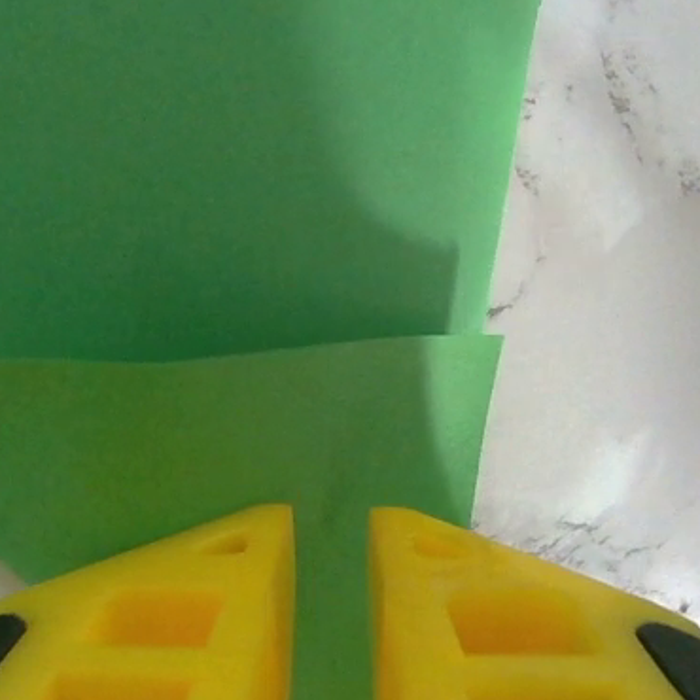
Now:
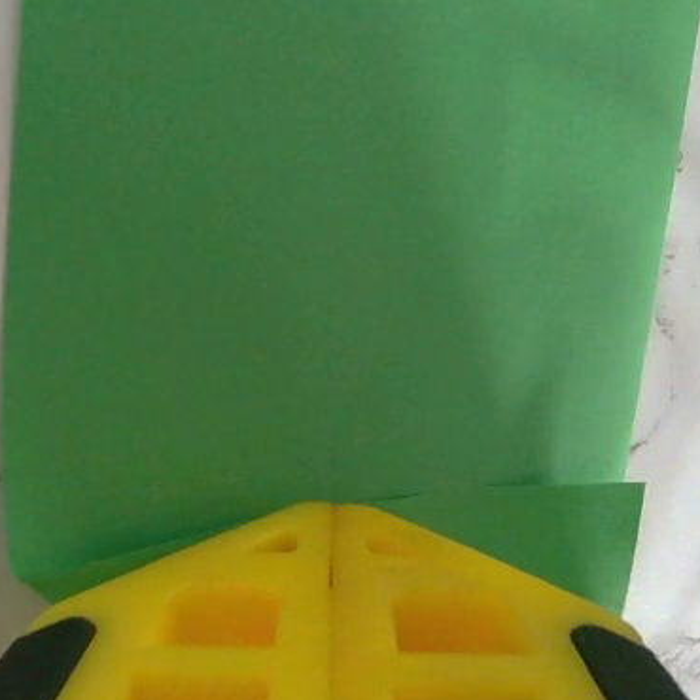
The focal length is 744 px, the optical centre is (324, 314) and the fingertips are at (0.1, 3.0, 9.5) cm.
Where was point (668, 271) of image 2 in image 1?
[529, 117]
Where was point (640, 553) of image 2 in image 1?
[503, 429]
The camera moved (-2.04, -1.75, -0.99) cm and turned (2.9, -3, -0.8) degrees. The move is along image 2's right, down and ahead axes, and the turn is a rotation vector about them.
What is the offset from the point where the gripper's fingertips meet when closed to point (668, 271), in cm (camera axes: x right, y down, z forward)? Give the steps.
Same point in image 1: (529, 117)
Lens distortion: small
Without the rotation = (529, 117) rotated by (-2.9, 3, 0.8) degrees = (571, 157)
Shift in y = 157 − 271 = -114 px
Pixels from centre = 157 − 314 = -157 px
Depth = (focal length × move down − pixels from centre × move ahead) / shift = (744 × (-1.75) − (-157) × (-0.99)) / (-114) = (-1302 − 155.43) / (-114) = -1457.43 / (-114) = 12.8 cm
Right of the camera = (x − centre x) × depth / focal length = (668 − 324) × 12.8 / 744 = 5.9 cm
Down from the camera = (y − centre y) × depth / focal length = (271 − 314) × 12.8 / 744 = -0.7 cm
From the fingertips = (right, down, depth) − fingertips = (5.9, -0.7, 12.8) − (0.1, 3.0, 9.5) = (5.8, -3.7, 3.3) cm
Would closing now pinch that exact spot? no
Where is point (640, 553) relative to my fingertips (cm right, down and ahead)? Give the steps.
Same point in image 1: (503, 429)
Lens distortion: small
Without the rotation = (503, 429) rotated by (-2.9, 3, 0.8) degrees = (545, 473)
Shift in x = 545 − 640 = -95 px
Pixels from centre = 545 − 324 = 221 px
Depth = (focal length × move right − pixels from centre × move ahead) / shift = (744 × (-2.04) − 221 × (-0.99)) / (-95) = (-1517.76 − (-218.79)) / (-95) = -1298.97 / (-95) = 13.7 cm
Right of the camera = (x − centre x) × depth / focal length = (640 − 324) × 13.7 / 744 = 5.8 cm
Down from the camera = (y − centre y) × depth / focal length = (553 − 314) × 13.7 / 744 = 4.4 cm
From the fingertips = (right, down, depth) − fingertips = (5.8, 4.4, 13.7) − (0.1, 3.0, 9.5) = (5.7, 1.4, 4.2) cm
Would closing now pinch that exact spot? no
